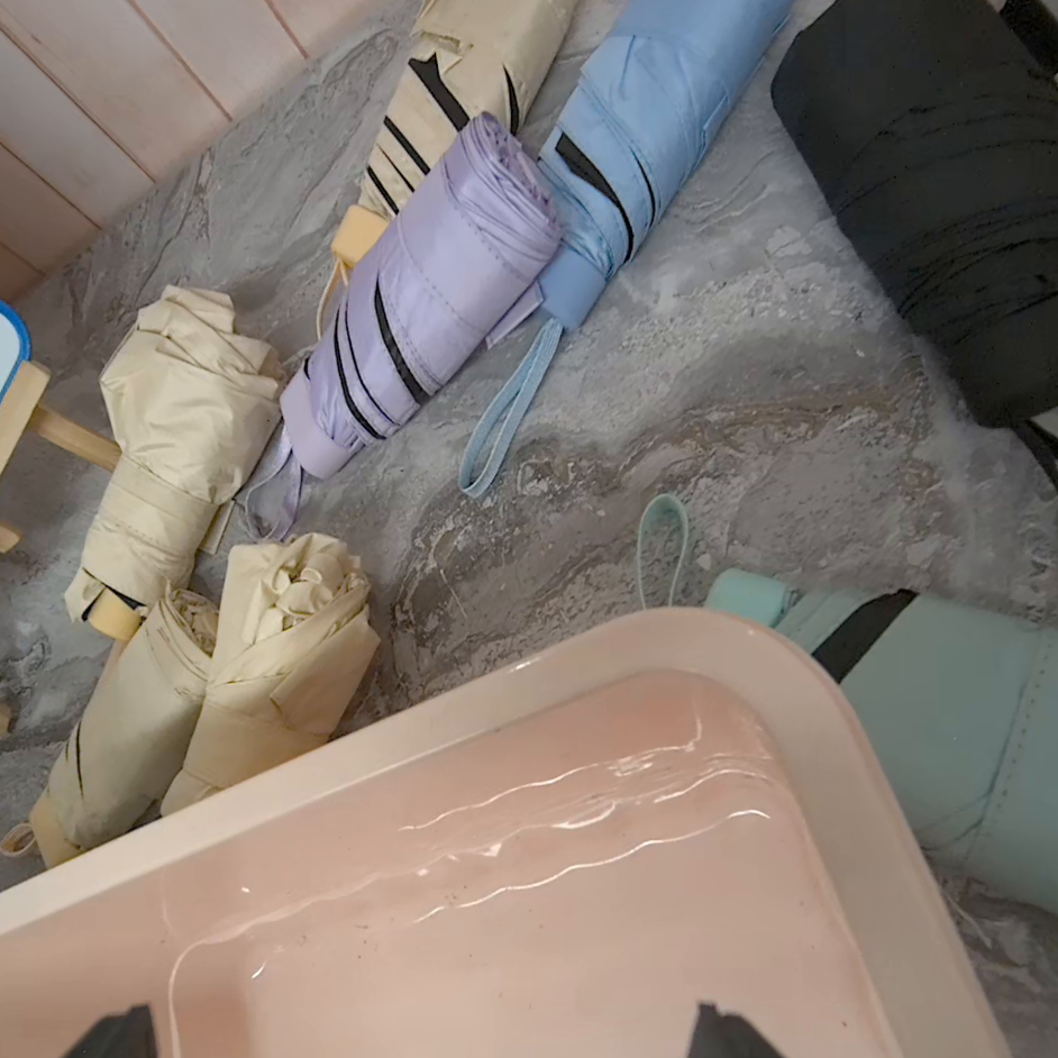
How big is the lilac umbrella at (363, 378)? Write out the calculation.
Real span: about 21.8 cm
Opposite edges: (253, 521), (533, 161)
Span in pixels = sqrt((533 - 253)^2 + (521 - 161)^2) = 456 px
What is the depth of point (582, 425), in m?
0.325
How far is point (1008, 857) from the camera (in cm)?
19.8
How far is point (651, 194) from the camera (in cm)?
30.3
